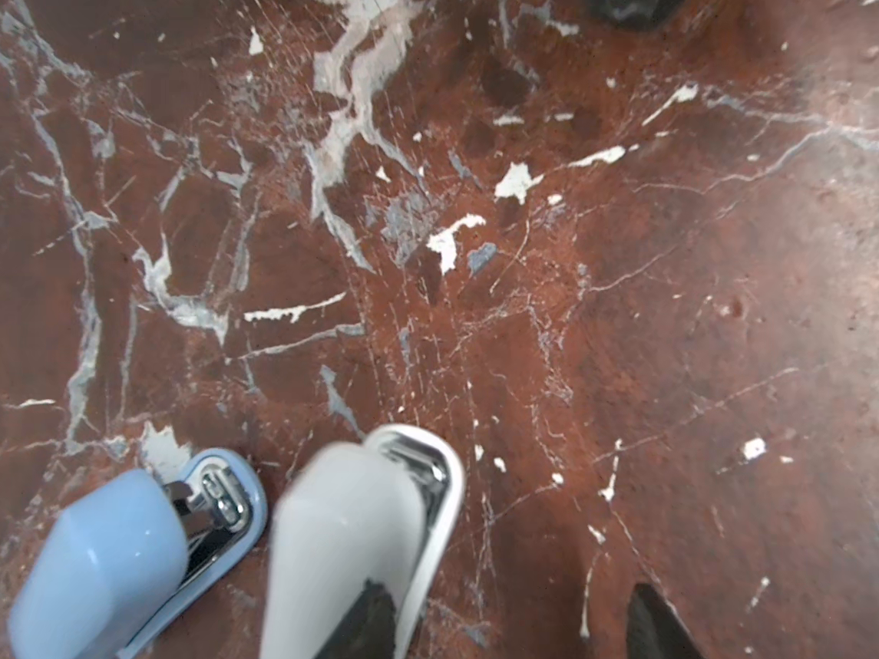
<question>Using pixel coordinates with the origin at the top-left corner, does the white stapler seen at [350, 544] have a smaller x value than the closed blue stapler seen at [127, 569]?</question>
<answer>no</answer>
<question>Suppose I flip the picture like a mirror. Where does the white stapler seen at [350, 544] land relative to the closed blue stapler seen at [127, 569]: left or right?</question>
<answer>left</answer>
